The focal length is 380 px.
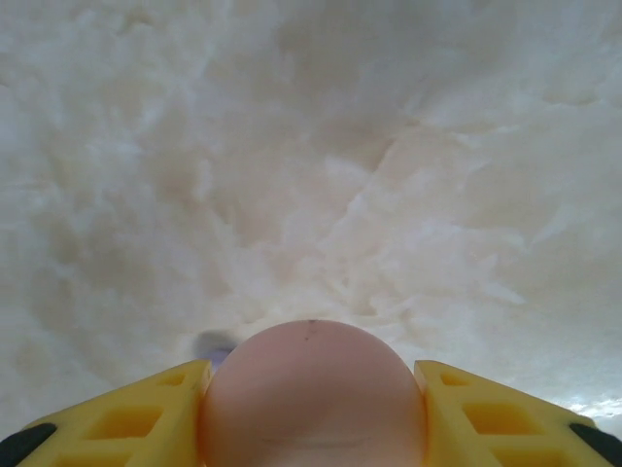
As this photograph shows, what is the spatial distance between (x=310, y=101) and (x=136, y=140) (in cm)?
12.6

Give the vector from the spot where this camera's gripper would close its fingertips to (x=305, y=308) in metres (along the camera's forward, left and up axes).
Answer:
(0.128, 0.004, -0.006)

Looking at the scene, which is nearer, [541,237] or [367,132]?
[541,237]

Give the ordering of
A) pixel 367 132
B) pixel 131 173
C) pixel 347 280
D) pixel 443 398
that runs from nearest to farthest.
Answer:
pixel 443 398, pixel 367 132, pixel 347 280, pixel 131 173

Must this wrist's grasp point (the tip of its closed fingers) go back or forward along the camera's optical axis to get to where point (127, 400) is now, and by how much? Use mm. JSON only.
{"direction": "back", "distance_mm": 21}

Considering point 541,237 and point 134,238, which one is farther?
point 134,238

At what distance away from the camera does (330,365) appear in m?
0.08

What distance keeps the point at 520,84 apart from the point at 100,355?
343mm

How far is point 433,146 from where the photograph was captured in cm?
17.5

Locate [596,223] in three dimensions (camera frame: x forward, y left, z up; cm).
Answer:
(15.5, -11.7, 0.6)

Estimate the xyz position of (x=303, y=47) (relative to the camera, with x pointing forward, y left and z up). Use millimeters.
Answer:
(191, 4, 96)

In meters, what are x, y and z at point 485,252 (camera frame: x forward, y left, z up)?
(0.175, -0.080, -0.007)

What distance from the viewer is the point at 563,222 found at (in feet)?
0.53

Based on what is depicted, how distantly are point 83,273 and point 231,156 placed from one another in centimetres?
17.3

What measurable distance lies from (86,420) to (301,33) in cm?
18.6

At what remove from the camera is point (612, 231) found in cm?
15.4

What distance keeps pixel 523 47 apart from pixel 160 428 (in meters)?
0.18

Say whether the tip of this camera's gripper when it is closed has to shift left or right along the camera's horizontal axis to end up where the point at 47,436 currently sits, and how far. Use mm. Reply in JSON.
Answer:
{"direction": "left", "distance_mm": 43}

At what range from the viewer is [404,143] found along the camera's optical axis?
181 millimetres

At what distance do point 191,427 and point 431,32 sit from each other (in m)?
0.17

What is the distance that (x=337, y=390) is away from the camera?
0.08 m

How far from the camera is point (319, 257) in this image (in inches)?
8.31

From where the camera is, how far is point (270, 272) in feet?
0.74

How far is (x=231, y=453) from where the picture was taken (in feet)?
0.24

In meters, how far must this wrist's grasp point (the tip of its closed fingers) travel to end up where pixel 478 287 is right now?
0.12

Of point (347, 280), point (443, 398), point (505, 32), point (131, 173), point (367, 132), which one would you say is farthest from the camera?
point (131, 173)

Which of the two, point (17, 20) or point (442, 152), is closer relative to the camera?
point (442, 152)
